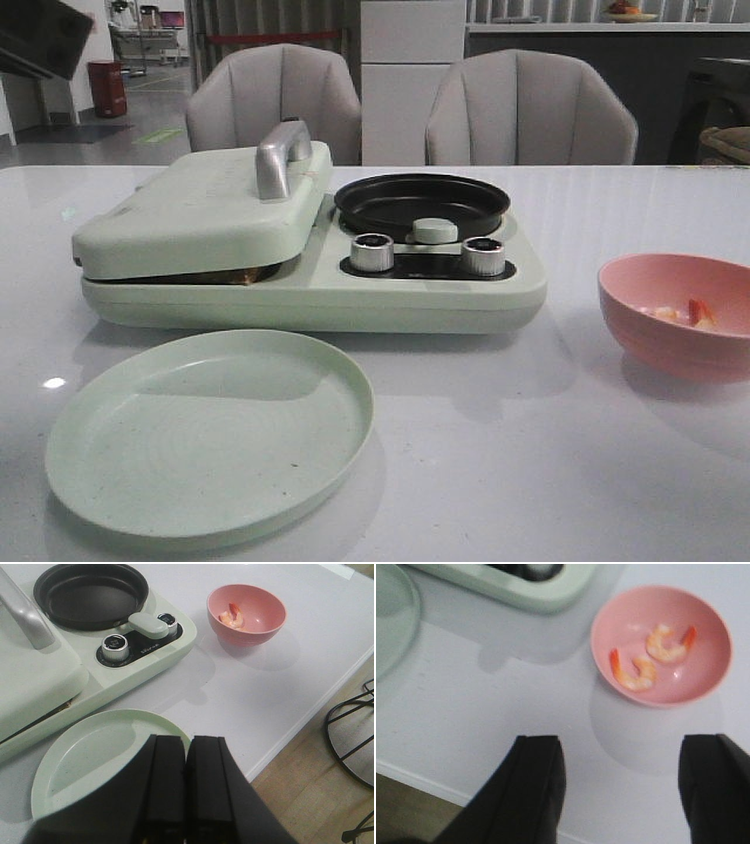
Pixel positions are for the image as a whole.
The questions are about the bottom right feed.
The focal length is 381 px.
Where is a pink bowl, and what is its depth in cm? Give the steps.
Location: (717, 643)
Endpoints: (641, 586), (680, 704)
Size in the image = √((680 - 641)² + (704 - 586)²) = 124 px
Physical size ≈ 12.3 cm
Depth = focal length · physical size / size in the image = 381 · 12.3 / 124 = 37.8 cm
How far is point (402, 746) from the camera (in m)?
0.345
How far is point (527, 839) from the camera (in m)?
0.078
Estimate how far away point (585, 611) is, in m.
0.433
